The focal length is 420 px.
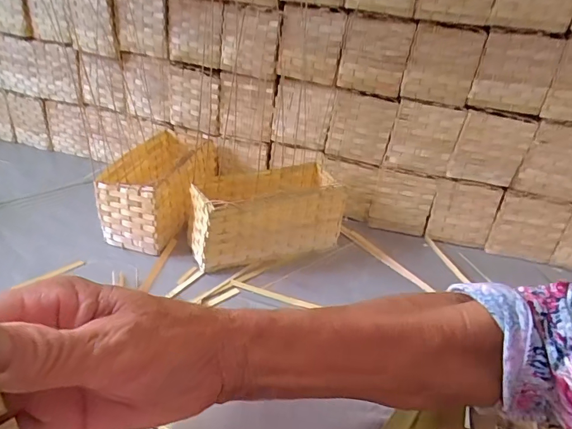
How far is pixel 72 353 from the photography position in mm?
161

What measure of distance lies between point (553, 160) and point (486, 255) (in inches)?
13.06

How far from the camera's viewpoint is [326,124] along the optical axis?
134.8cm

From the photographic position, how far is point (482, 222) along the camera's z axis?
1.321 meters

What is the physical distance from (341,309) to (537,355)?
0.116 m

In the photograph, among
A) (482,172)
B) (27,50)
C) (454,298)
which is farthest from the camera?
(27,50)

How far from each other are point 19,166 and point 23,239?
0.628 m

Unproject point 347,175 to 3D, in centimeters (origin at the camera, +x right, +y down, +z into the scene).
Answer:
(19.4, -12.5, 137.0)

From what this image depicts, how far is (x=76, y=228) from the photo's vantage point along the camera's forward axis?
50.03 inches

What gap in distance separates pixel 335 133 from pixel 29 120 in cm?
129.9

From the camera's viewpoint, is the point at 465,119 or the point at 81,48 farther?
the point at 81,48

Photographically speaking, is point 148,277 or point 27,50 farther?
point 27,50

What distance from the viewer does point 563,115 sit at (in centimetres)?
113.8

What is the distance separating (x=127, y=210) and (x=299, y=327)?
1.027 metres

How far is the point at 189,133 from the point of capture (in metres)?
1.508

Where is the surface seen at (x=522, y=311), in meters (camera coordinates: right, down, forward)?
(0.139, 0.057, 0.257)

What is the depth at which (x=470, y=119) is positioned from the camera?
3.946 ft

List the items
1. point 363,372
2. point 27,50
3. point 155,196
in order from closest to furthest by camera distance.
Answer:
1. point 363,372
2. point 155,196
3. point 27,50

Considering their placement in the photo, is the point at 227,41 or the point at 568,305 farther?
the point at 227,41

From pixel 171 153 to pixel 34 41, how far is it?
27.44 inches

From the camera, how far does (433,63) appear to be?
1.172 meters

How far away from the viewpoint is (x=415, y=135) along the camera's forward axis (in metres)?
1.276

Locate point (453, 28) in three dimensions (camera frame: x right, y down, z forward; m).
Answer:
(0.440, -0.491, 1.139)
